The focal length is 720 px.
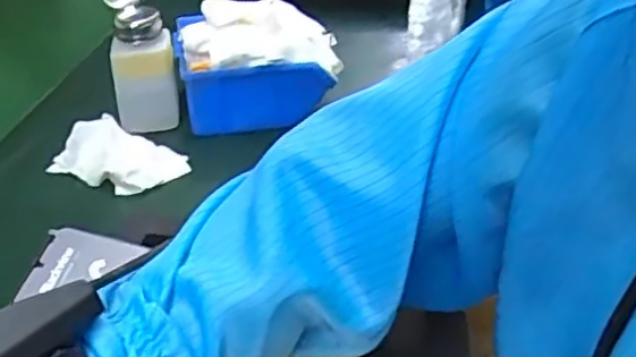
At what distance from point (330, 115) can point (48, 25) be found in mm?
917

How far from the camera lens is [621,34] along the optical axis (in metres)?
0.258

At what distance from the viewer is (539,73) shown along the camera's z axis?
0.284 meters

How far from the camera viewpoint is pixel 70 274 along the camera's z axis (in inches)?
16.64

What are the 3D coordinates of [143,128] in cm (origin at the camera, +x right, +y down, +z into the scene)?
(-15.1, -4.3, 61.4)

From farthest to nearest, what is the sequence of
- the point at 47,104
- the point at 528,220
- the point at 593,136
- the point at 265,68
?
the point at 47,104, the point at 265,68, the point at 528,220, the point at 593,136

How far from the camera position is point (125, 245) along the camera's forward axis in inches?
17.53

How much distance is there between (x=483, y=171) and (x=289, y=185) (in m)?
0.083

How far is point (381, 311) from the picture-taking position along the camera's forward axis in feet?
1.092

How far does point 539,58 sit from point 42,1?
973 mm

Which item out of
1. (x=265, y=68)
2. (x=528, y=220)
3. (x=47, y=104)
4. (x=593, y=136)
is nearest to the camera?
(x=593, y=136)

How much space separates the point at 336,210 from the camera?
32.4 cm

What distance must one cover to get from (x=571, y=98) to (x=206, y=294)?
0.532 ft

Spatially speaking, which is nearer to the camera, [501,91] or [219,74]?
[501,91]

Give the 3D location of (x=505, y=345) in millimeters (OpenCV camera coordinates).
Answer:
(83, 75, 344)

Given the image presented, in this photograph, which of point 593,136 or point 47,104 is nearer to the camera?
point 593,136

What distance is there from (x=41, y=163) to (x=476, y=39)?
40.3cm

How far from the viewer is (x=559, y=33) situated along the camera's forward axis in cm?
27.6

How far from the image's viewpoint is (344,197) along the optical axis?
322mm

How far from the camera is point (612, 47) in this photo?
10.29 inches

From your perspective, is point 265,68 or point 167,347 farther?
point 265,68

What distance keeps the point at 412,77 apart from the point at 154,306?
5.94 inches

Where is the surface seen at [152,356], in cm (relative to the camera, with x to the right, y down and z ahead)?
(-6.8, 7.3, 29.5)
